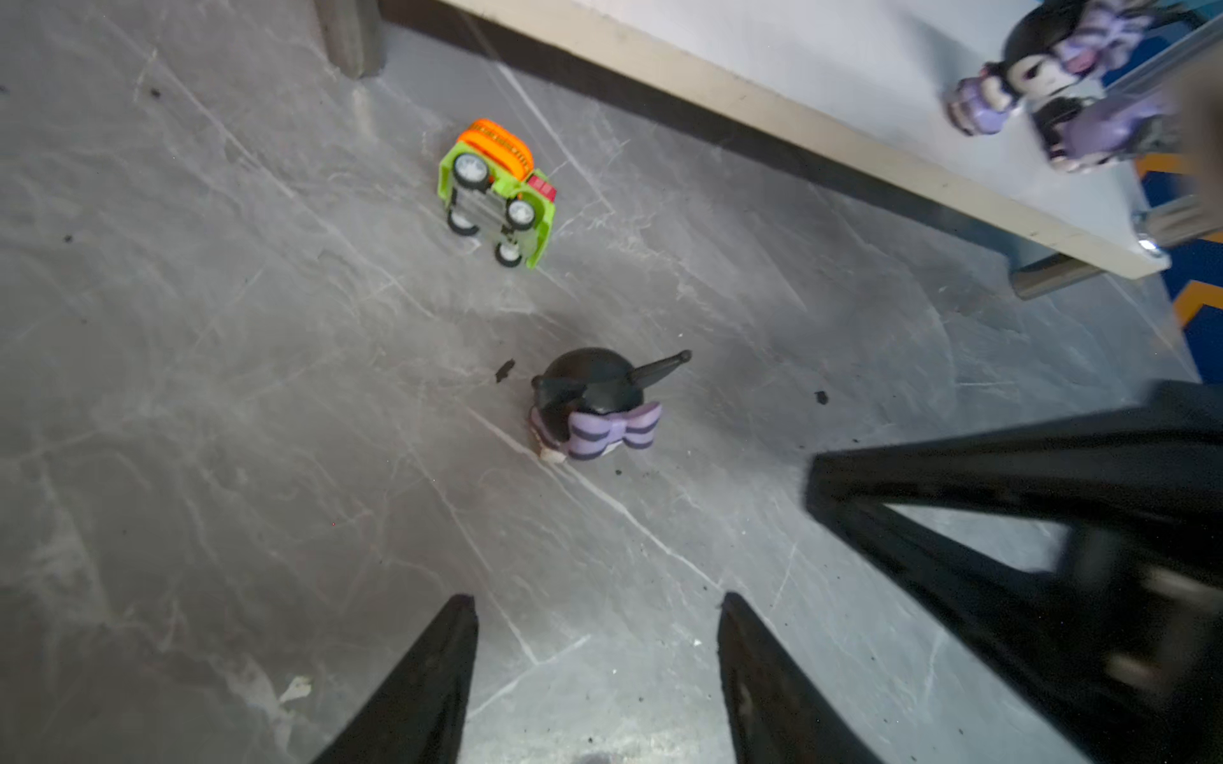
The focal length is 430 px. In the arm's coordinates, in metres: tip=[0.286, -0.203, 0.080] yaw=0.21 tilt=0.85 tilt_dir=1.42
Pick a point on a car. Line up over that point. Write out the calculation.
Car: pixel (494, 192)
Going straight down, the gripper lands at: (522, 583)
Offset right in the image ~ -0.023 m
Offset up in the image ~ 0.130 m
Image right, in the arm's axes = (cos(yaw), sin(yaw)) = (cos(0.21), sin(0.21)) = (0.978, 0.208)
Image up, in the arm's axes = (-sin(yaw), cos(yaw)) = (-0.208, 0.978)
Move = offset right * image right + offset up * image up = -0.023 * (0.978, 0.208) + 0.130 * (-0.208, 0.978) = (-0.050, 0.122) m
Target = tip + move = (0.286, -0.203) + (-0.050, 0.122) = (0.236, -0.081) m
Distance to move = sqrt((-0.050)**2 + 0.122**2) = 0.132 m
Lined up to begin with (within 0.02 m)? 0.132 >= 0.02, so no
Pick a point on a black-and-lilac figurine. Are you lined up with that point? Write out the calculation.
Black-and-lilac figurine: pixel (592, 412)
Going straight down, the gripper lands at: (522, 583)
Offset right in the image ~ 0.007 m
Offset up in the image ~ 0.049 m
Image right, in the arm's axes = (cos(yaw), sin(yaw)) = (cos(0.21), sin(0.21)) = (0.978, 0.208)
Image up, in the arm's axes = (-sin(yaw), cos(yaw)) = (-0.208, 0.978)
Move = offset right * image right + offset up * image up = 0.007 * (0.978, 0.208) + 0.049 * (-0.208, 0.978) = (-0.003, 0.049) m
Target = tip + move = (0.286, -0.203) + (-0.003, 0.049) = (0.283, -0.154) m
Distance to move = sqrt((-0.003)**2 + 0.049**2) = 0.049 m
Lined up (within 0.02 m)? 0.049 >= 0.02, so no
